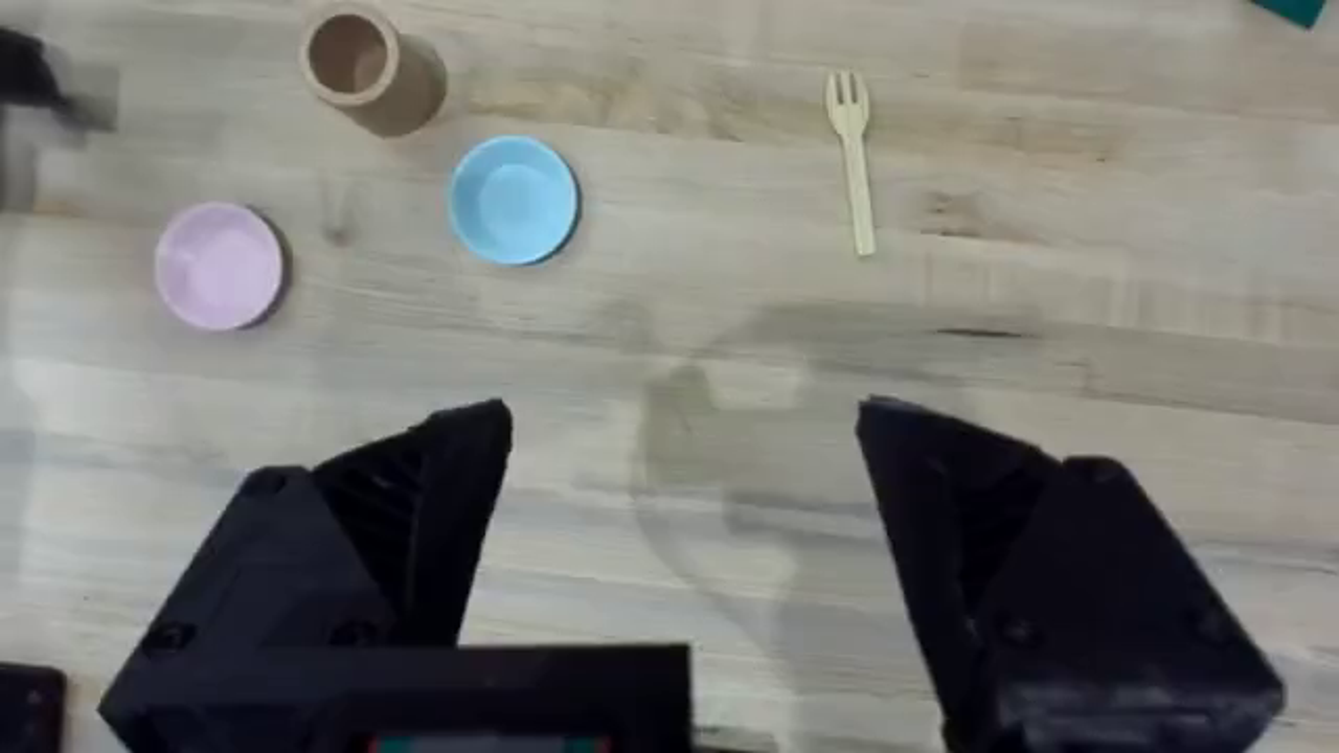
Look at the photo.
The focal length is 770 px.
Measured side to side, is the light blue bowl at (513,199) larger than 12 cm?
no
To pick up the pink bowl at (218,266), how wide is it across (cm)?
I'd say 8.0 cm.
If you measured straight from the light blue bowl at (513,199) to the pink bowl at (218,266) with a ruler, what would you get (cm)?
My estimate is 19.0 cm.
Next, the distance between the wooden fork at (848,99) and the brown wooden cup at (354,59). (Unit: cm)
That's roughly 30.0 cm.
